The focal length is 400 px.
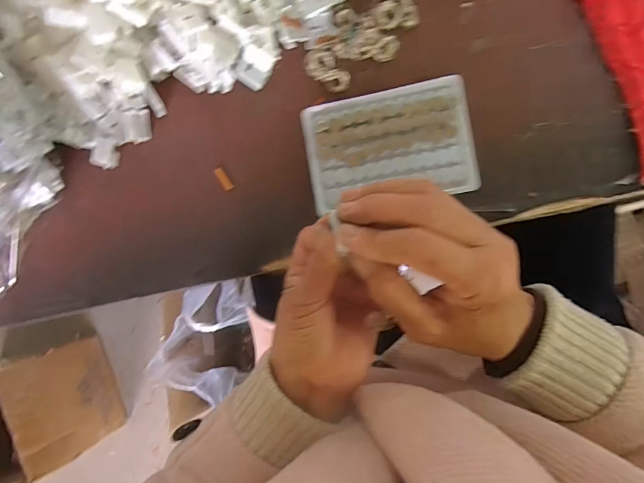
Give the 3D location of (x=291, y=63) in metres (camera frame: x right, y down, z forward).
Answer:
(-0.027, -0.157, 0.355)

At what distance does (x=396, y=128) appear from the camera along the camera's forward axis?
0.332 m

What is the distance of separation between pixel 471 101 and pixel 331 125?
11.4 cm

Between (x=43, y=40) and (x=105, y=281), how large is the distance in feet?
0.697

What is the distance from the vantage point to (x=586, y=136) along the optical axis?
1.034 ft

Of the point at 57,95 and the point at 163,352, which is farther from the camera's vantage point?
the point at 163,352

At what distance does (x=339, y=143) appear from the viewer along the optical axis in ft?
1.108

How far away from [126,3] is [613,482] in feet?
1.392

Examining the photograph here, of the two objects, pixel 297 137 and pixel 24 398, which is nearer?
pixel 297 137

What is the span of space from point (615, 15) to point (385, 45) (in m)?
0.172

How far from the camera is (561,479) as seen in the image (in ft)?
0.632

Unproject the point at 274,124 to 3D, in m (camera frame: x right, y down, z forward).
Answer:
(-0.043, -0.105, 0.363)

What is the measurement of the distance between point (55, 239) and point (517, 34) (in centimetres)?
44.7

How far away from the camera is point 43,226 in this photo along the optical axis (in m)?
0.383

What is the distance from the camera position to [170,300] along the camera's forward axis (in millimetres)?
915

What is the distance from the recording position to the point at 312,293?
250mm

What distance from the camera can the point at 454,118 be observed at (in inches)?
12.76

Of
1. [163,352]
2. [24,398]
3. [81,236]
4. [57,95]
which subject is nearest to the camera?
[57,95]

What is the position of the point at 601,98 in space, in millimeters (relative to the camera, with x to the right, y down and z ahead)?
(216, -111, 314)

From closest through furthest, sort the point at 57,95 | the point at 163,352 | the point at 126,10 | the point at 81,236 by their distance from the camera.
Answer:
the point at 126,10 → the point at 57,95 → the point at 81,236 → the point at 163,352

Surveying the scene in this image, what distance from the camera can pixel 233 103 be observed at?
1.183 ft

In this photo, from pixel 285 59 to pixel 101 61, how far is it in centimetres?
15.2
